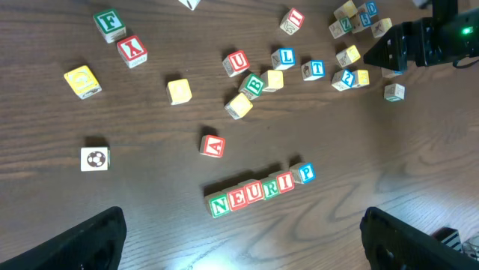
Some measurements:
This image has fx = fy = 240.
Is the yellow cube seen at (178, 90)'s center x pixel coordinate less than the blue-faced cube seen at (283, 58)'s?
Yes
Of the blue-faced cube seen at (283, 58) and the yellow cube seen at (178, 90), how many sit further left in the photo than the yellow cube seen at (178, 90): none or one?
None
